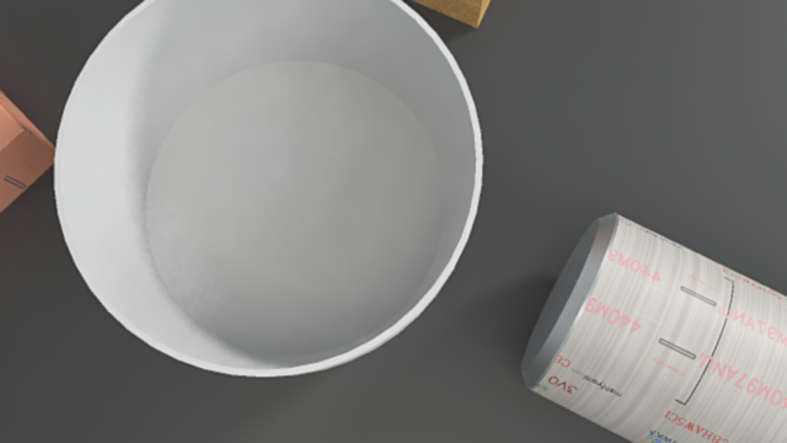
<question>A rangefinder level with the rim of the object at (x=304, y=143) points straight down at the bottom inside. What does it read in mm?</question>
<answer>68 millimeters</answer>
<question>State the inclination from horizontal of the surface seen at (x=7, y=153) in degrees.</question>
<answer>89 degrees</answer>
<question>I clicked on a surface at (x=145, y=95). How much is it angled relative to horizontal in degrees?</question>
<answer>84 degrees</answer>
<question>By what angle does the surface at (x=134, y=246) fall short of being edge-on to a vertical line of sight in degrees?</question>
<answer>10 degrees</answer>
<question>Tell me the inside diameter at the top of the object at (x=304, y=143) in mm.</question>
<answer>126 millimeters</answer>
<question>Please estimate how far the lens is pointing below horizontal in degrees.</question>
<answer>80 degrees</answer>
